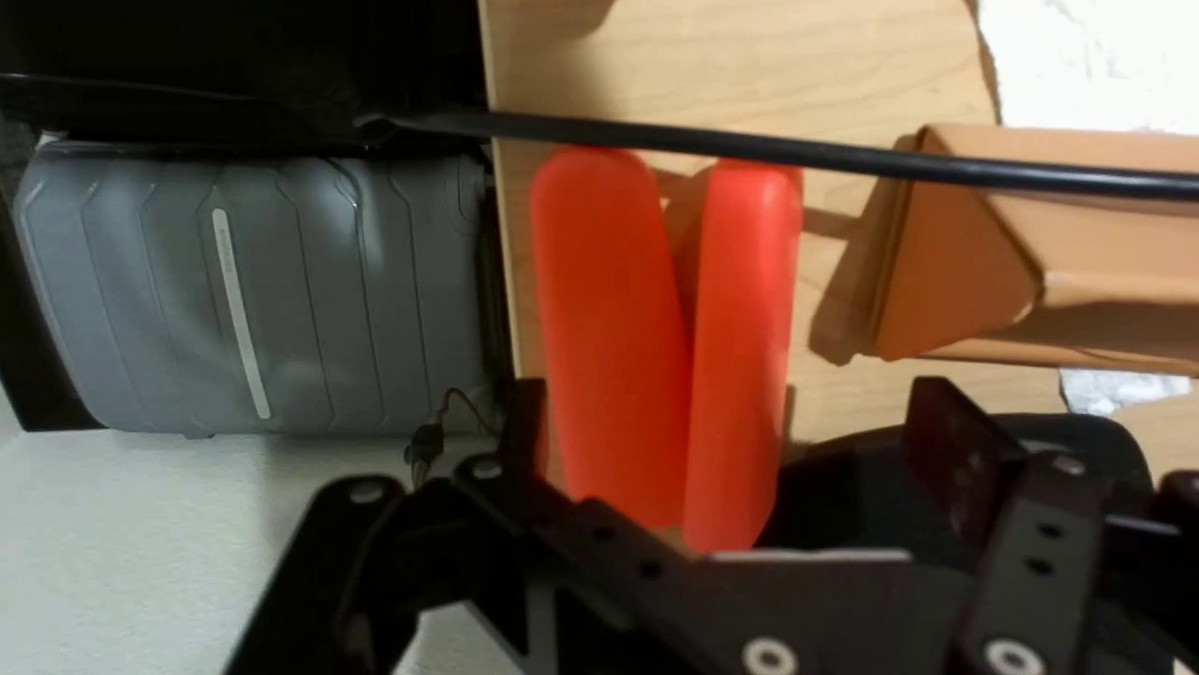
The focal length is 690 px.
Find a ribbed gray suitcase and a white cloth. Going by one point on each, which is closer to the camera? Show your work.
Ribbed gray suitcase: pixel (256, 287), depth: about 76.2 cm
White cloth: pixel (1097, 57), depth: about 18.1 cm
Comparison: 18.1 < 76.2
Closer to the camera: white cloth
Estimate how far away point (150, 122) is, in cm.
69.4
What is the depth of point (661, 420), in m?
0.195
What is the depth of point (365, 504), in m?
0.104
